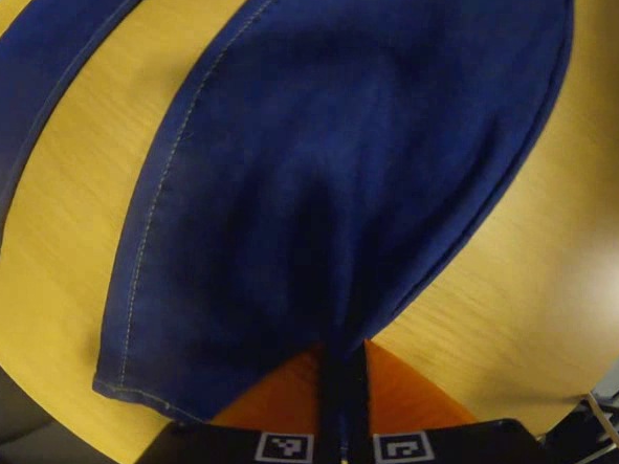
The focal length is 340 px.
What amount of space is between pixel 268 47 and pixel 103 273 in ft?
0.53

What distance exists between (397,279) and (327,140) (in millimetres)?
72

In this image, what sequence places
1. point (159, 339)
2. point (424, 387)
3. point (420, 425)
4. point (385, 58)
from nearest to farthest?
point (420, 425), point (424, 387), point (385, 58), point (159, 339)

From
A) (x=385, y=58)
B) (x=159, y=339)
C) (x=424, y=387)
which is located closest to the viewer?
(x=424, y=387)

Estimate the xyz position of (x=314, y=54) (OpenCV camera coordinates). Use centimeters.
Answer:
(0.0, -9.0, 13.4)

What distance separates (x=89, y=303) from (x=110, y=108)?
12.7 centimetres

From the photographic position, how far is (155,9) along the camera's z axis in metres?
0.15

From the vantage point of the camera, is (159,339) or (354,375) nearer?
(354,375)

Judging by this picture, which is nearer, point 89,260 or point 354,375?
point 354,375

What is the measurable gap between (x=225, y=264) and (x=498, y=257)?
0.411 feet

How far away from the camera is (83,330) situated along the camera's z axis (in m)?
0.17

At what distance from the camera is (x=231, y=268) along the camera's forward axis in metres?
0.15

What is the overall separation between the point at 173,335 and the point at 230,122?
0.395ft

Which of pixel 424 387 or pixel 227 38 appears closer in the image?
pixel 424 387

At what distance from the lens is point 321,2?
131mm

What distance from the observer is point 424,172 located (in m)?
0.14

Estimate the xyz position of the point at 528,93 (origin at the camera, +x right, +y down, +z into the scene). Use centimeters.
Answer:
(10.4, -7.4, 12.5)

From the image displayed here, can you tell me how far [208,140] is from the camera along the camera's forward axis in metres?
0.15

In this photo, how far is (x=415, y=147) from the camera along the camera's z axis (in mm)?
134

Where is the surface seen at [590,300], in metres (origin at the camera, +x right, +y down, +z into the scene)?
(0.153, 0.050, 0.137)

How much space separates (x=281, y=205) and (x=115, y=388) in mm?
167

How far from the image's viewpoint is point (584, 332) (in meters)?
0.14

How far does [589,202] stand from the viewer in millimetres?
133
